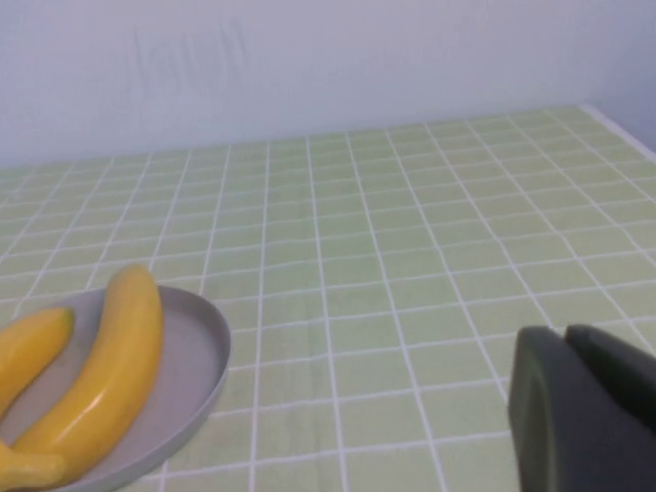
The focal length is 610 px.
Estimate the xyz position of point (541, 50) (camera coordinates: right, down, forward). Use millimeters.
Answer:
(242, -220, 676)

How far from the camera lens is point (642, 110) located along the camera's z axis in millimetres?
723

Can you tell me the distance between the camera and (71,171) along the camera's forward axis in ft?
2.27

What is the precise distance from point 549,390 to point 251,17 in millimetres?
612

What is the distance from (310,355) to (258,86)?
0.38 meters

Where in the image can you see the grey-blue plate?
(196, 359)

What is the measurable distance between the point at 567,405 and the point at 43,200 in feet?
2.08

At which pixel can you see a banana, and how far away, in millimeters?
[108,359], 357 millimeters

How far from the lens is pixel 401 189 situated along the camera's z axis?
58.5 cm

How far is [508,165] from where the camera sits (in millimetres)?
607

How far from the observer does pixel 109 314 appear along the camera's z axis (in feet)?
1.30

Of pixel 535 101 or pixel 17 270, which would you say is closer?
pixel 17 270

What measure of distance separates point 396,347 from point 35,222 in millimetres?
384

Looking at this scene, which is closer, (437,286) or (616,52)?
(437,286)

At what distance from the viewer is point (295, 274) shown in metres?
0.47

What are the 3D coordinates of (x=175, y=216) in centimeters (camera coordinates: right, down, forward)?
(-13.3, -3.4, 57.5)

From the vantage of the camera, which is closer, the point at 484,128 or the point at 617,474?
the point at 617,474

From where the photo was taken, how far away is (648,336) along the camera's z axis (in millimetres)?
382

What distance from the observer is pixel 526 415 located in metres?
0.11
